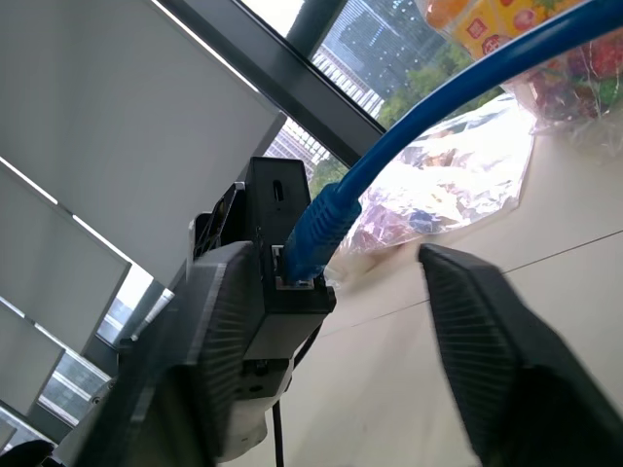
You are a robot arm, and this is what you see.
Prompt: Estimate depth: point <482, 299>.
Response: 2.8 inches

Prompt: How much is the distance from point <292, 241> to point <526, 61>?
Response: 2.6 inches

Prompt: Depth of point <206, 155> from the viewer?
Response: 46.2 inches

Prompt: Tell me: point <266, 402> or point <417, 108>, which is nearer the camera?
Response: point <417, 108>

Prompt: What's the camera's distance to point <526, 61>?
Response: 2.7 inches

